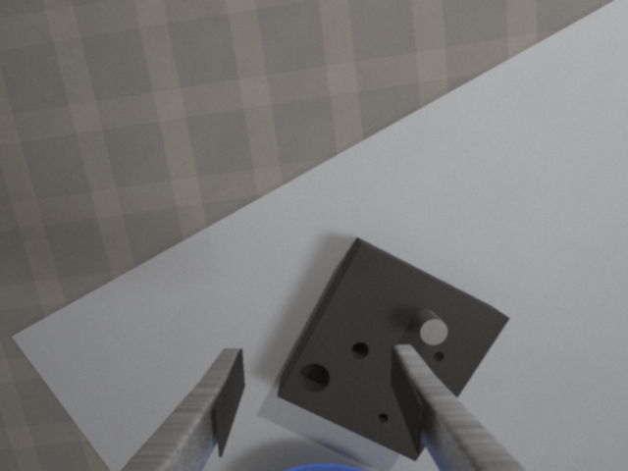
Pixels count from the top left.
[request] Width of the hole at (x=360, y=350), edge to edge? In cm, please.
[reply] 1
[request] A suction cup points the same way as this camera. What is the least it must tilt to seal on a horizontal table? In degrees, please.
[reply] 9
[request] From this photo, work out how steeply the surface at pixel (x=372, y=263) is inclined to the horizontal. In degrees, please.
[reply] 0
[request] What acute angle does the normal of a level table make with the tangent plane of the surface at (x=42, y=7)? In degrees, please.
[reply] 90
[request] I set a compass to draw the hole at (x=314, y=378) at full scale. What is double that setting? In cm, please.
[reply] 2
